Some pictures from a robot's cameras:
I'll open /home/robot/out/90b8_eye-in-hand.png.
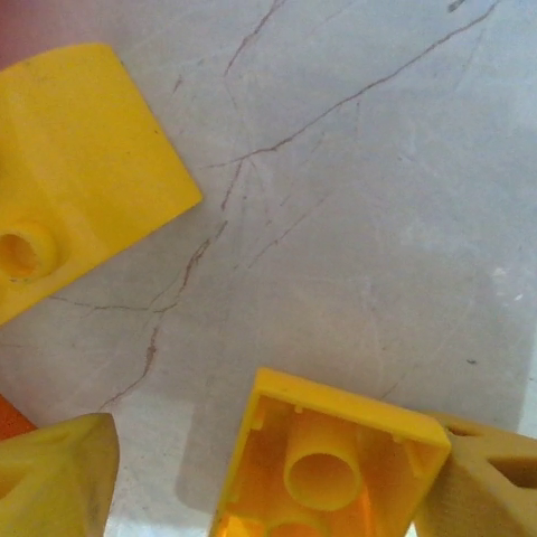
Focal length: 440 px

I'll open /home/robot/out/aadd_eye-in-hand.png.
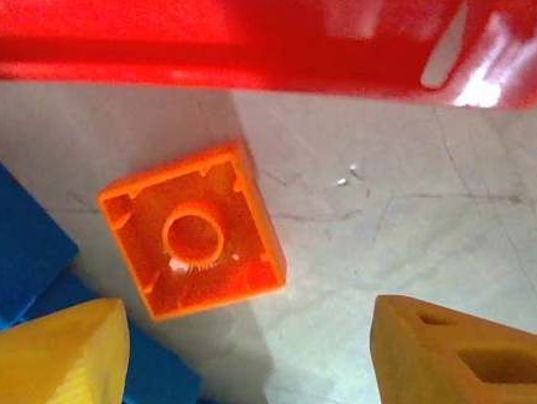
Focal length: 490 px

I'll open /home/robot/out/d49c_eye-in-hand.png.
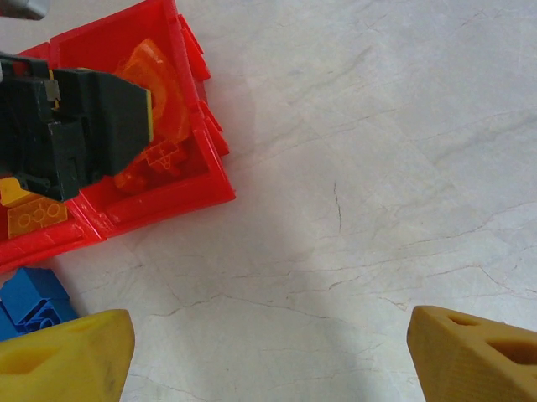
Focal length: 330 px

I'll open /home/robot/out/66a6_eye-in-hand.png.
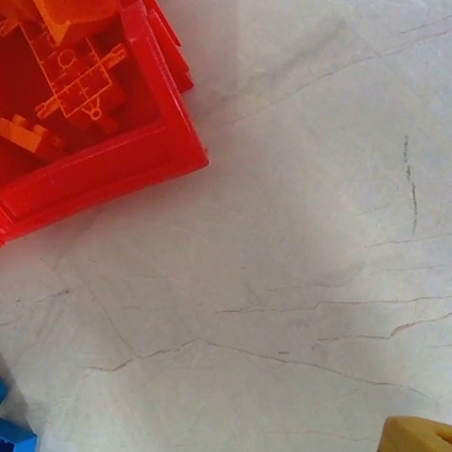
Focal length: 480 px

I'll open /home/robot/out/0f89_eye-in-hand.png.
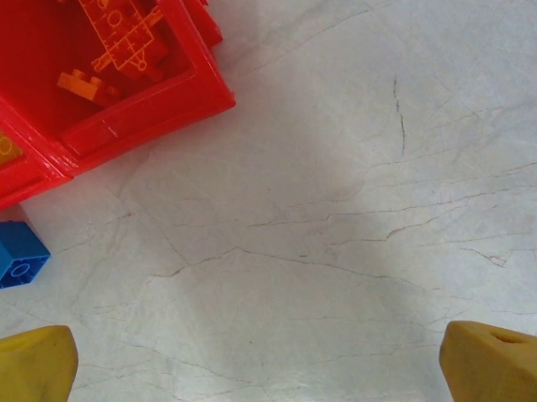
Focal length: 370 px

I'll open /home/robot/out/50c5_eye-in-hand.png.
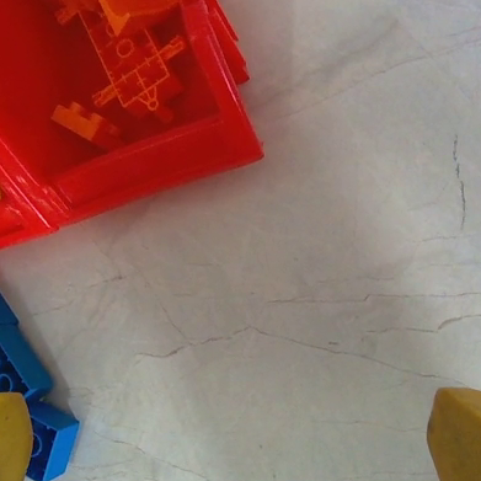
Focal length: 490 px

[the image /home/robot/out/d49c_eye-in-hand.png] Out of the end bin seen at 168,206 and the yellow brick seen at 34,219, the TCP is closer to the end bin.
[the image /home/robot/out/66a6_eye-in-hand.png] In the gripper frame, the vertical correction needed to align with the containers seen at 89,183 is 0.5 cm up.
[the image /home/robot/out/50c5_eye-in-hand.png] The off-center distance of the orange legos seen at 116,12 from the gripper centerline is 5.6 cm to the left.
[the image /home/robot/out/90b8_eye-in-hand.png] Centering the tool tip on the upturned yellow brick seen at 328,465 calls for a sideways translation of 1.3 cm to the right.
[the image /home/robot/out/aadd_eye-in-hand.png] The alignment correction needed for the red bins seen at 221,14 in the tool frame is 0.4 cm to the left and 5.9 cm up.
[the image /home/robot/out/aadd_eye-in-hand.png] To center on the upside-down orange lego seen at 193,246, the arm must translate left.
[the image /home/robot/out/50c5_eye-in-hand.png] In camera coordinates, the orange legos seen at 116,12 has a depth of 24.8 cm.
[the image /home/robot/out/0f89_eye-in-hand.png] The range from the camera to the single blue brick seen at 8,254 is 25.2 cm.
